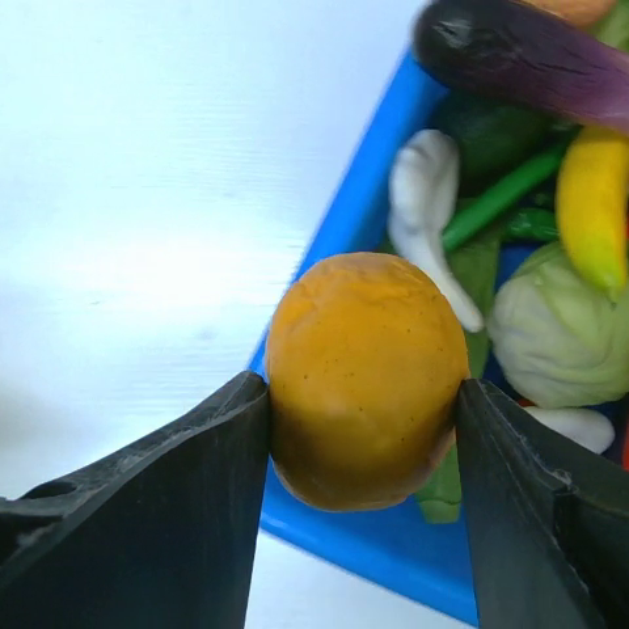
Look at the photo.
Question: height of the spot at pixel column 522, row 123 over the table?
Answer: It's 10.0 cm up.

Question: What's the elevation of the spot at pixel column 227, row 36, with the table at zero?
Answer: It's 0.0 cm up.

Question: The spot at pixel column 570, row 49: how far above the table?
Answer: It's 15.8 cm up.

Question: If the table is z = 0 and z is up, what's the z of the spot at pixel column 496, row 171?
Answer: It's 8.3 cm up.

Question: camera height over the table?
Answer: It's 39.2 cm up.

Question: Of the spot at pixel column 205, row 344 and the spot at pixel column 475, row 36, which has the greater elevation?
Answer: It's the spot at pixel column 475, row 36.

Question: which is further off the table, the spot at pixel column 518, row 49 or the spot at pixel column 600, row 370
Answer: The spot at pixel column 518, row 49 is higher.

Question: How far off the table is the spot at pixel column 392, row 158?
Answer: It's 12.5 cm up.

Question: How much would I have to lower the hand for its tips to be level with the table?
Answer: The drop is 24.2 cm.

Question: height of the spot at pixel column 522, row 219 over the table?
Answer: Its height is 4.5 cm.

